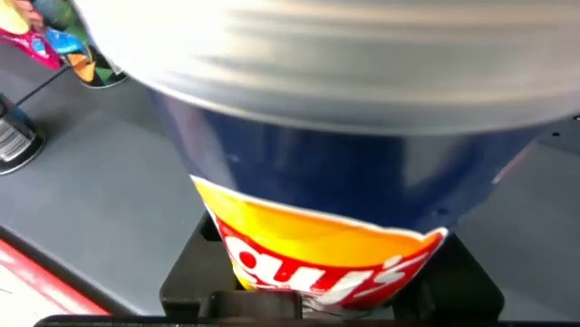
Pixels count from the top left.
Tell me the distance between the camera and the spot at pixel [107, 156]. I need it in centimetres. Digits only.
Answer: 29.3
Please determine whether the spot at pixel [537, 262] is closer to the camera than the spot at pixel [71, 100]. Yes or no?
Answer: yes
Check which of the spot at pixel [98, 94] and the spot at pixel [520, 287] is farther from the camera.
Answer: spot at pixel [98, 94]
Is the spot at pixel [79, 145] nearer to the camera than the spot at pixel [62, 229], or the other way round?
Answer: spot at pixel [62, 229]
